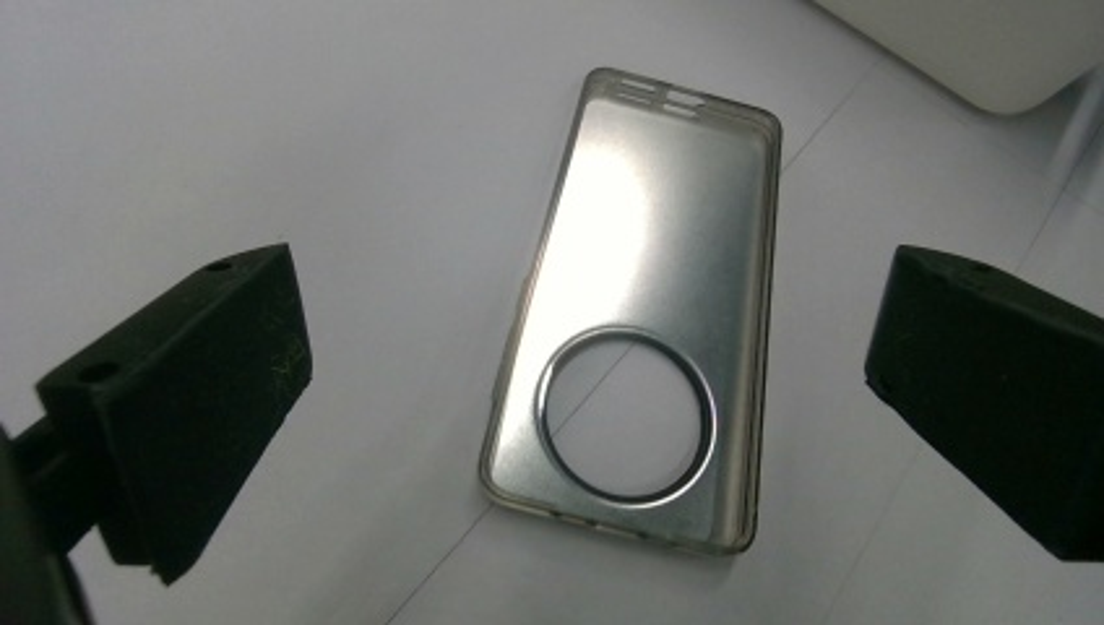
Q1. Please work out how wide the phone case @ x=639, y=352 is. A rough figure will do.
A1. 8 cm

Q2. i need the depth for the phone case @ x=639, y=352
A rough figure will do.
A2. 18 cm

